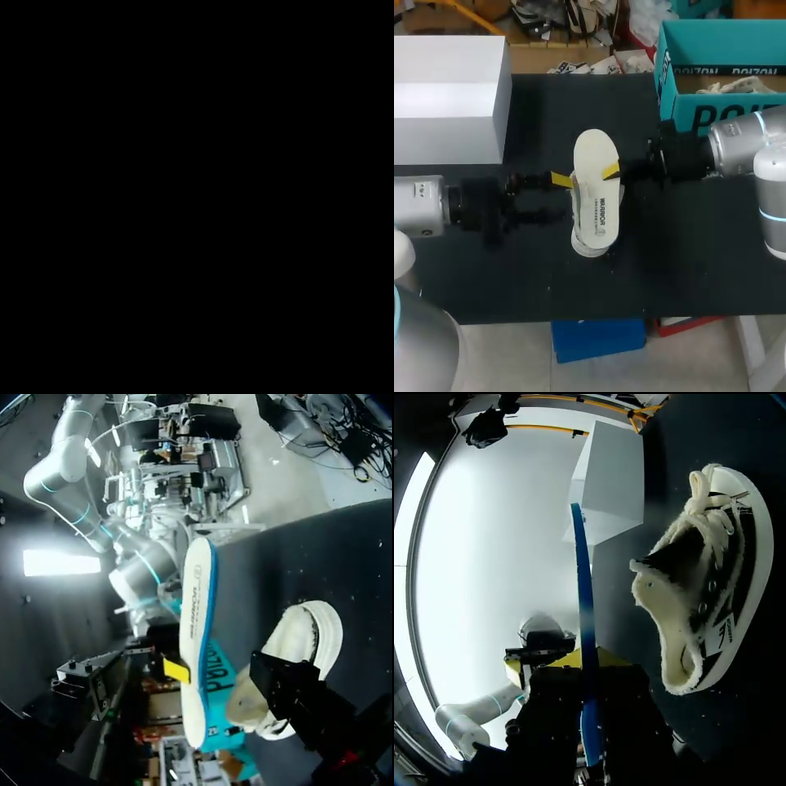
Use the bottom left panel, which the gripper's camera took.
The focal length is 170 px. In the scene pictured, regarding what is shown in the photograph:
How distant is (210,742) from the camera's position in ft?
1.309

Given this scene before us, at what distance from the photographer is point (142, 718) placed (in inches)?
105.78

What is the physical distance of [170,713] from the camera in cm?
285.0

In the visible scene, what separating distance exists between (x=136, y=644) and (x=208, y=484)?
7.421ft

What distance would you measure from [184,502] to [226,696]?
11.353 ft

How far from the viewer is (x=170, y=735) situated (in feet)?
6.403

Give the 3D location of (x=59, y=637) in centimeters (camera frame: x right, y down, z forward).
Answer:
(-238.7, 82.1, 225.3)

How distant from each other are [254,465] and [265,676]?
1.826 metres

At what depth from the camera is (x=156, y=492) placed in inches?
128.60

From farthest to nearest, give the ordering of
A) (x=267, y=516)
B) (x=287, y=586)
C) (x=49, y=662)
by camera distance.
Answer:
(x=49, y=662) > (x=267, y=516) > (x=287, y=586)

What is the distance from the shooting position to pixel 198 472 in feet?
6.504

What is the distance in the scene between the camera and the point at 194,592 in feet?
0.519

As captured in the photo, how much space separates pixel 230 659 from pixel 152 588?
0.361 meters

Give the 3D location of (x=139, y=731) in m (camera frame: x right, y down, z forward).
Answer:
(-0.908, 2.333, 2.037)

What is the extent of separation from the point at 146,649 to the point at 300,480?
1.272 m

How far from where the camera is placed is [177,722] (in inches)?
84.73

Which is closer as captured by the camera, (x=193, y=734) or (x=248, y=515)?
(x=193, y=734)

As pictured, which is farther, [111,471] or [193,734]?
[111,471]

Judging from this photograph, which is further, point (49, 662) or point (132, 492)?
point (49, 662)

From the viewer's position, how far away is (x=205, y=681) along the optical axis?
133 mm

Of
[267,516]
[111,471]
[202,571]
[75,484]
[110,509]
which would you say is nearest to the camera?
[202,571]

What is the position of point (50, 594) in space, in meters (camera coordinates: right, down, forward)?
(-2.498, 0.049, 2.183)

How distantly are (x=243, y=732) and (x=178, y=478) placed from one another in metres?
4.641
